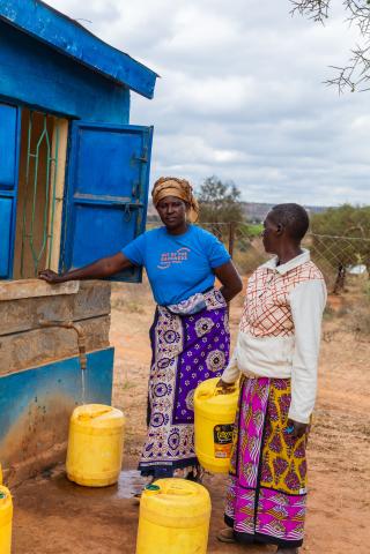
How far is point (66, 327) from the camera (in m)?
3.73
